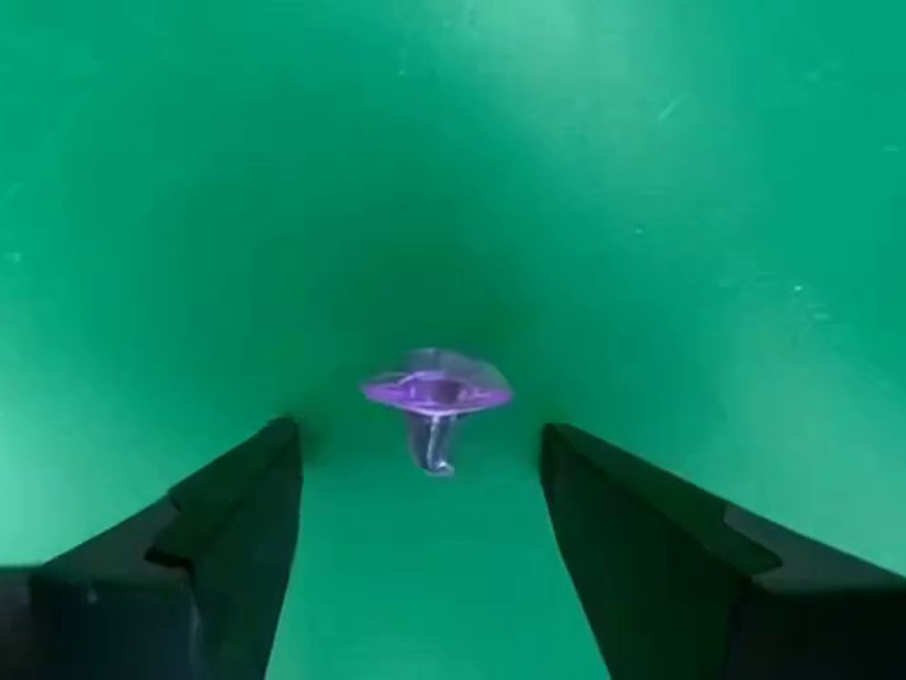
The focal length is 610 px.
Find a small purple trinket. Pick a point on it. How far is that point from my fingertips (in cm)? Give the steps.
Where the fingertips would meet: at (432, 447), depth ~ 10.9 cm
Small purple trinket: at (450, 386), depth ~ 9.8 cm
Forward = object depth - fingertip depth = 9.8 - 10.9 = -1.1 cm
Right of the fingertips ~ 0.2 cm
Down from the fingertips ~ -1.2 cm
Straight-line distance = sqrt(forward**2 + right**2 + down**2) = sqrt((-1.1)**2 + 0.2**2 + (-1.2)**2) = 1.6 cm
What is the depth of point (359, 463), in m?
0.106
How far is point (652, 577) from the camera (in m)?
0.071
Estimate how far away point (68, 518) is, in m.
0.110
